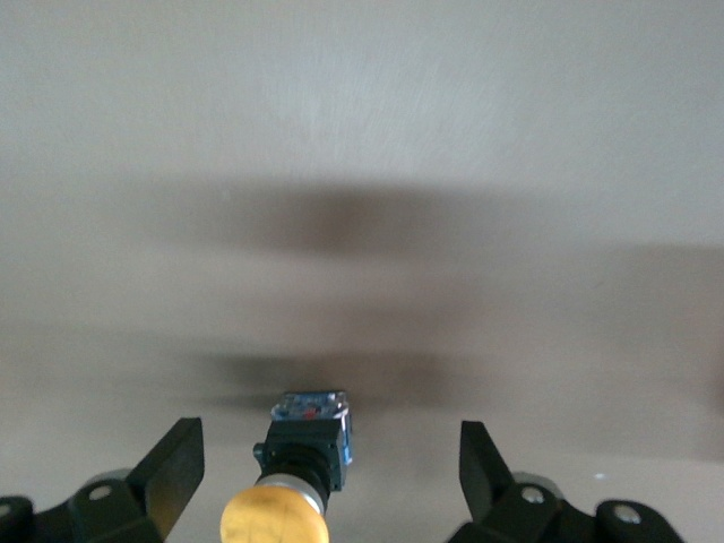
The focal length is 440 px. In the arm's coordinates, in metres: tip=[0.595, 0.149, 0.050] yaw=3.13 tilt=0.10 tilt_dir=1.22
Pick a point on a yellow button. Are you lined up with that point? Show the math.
Yellow button: at (298, 481)
Spot straight below the gripper: (345, 370)
Error right in the picture ≈ -0.013 m
Error up in the picture ≈ -0.014 m
Picture right, in the arm's axes = (cos(yaw), sin(yaw)) = (cos(3.13), sin(3.13)) = (-1.000, 0.012)
Picture up, in the arm's axes = (-sin(yaw), cos(yaw)) = (-0.012, -1.000)
Move = error right * picture right + error up * picture up = -0.013 * (-1.000, 0.012) + (-0.014) * (-0.012, -1.000) = (0.013, 0.014) m
Goal = tip + move = (0.595, 0.149) + (0.013, 0.014) = (0.608, 0.163) m
Length of the move = sqrt(0.013^2 + 0.014^2) = 0.019 m
Lined up (within 0.02 m)? 0.019 < 0.02, so yes
